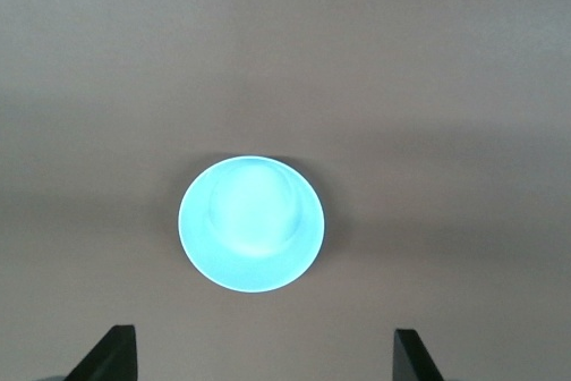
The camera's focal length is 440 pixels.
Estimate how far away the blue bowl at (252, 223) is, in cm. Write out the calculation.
Physical size ≈ 12.2 cm
Edges: (178, 224), (324, 224)
Size in the image = 324 − 178 = 146 px
Distance from the camera = focal length × physical size / size in the image = 440 × 12.2 / 146 = 36.8 cm
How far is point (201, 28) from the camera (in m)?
0.36
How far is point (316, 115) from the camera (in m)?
0.38
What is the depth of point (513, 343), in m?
0.44
